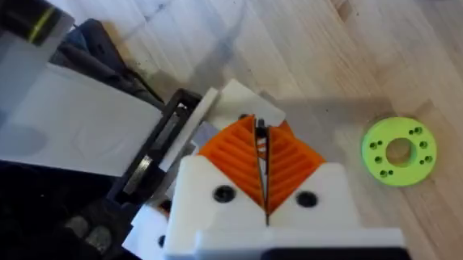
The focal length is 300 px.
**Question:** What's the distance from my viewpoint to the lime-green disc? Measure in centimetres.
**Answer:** 38.7

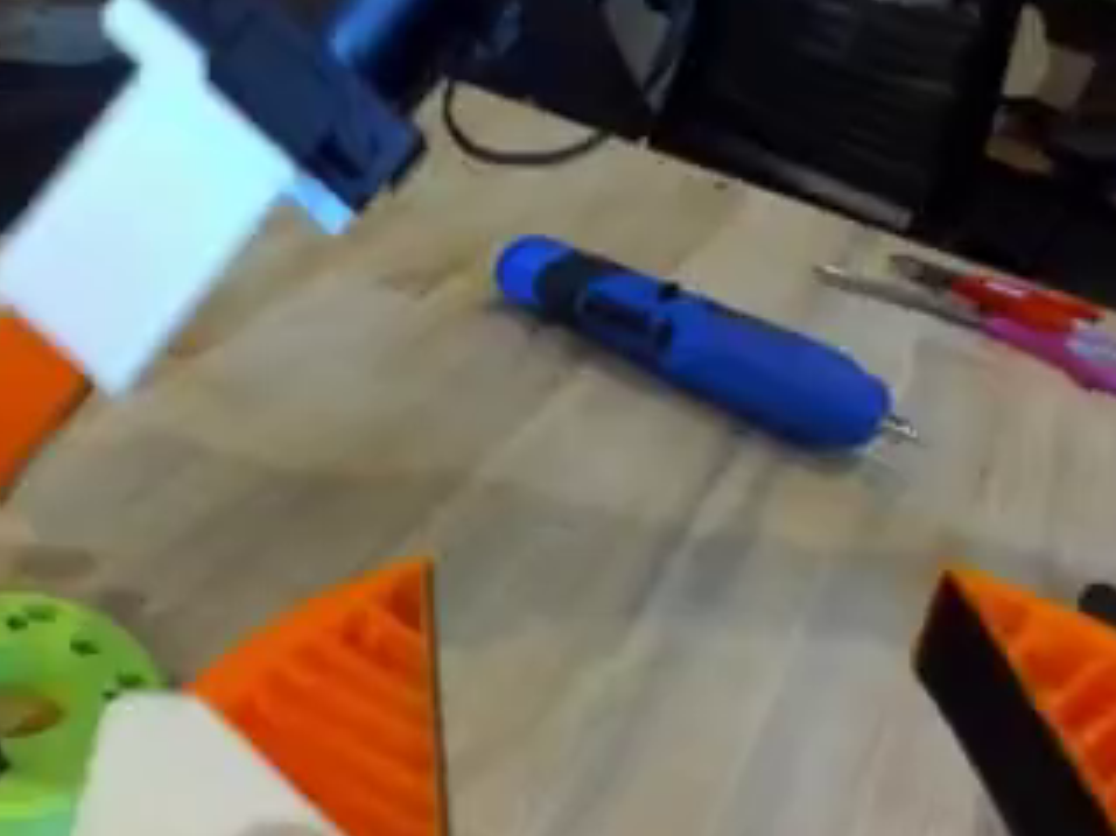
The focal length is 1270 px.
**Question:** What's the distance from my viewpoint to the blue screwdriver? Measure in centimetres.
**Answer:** 60.9

